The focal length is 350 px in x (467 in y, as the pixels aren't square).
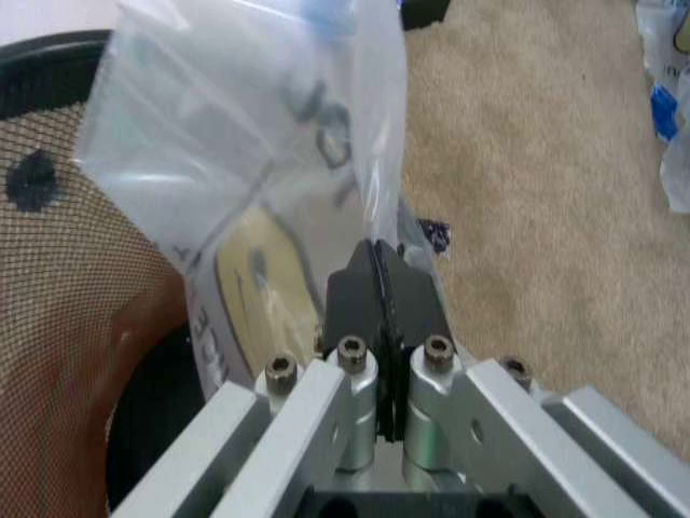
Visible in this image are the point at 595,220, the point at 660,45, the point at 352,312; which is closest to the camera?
the point at 352,312

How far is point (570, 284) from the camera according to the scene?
48.9cm

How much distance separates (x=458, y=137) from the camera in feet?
1.774

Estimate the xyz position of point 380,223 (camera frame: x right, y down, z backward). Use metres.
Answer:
(0.015, -0.012, -0.137)

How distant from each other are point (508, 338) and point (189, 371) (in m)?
0.378

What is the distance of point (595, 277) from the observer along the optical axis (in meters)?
0.502

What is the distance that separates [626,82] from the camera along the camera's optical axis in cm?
68.5

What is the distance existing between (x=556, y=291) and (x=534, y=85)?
30.8 cm

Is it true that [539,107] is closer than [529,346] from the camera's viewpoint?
No

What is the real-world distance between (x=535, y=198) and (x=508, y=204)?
0.052 m

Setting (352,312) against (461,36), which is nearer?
(352,312)

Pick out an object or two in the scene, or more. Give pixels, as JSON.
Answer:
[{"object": "garbage bag", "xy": [271, 162]}]

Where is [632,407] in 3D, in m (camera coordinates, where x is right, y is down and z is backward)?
(0.368, 0.136, -0.443)

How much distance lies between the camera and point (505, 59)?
0.630 m

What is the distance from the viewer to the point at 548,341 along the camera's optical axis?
45.0 cm

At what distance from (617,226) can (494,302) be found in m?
0.268

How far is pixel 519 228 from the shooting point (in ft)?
1.655

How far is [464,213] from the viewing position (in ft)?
1.618
